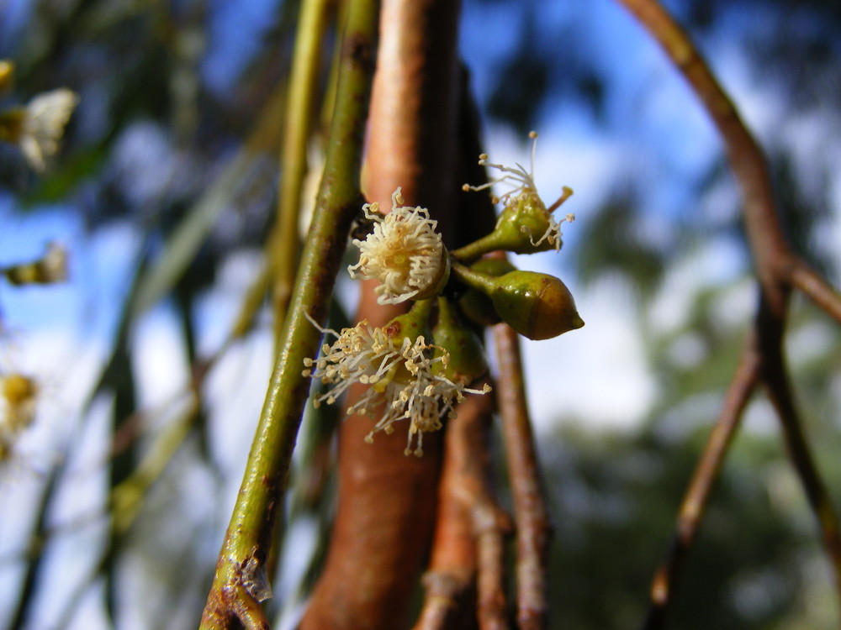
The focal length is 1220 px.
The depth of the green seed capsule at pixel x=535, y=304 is 10.9 centimetres.
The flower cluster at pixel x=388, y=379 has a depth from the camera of 11.7 centimetres.
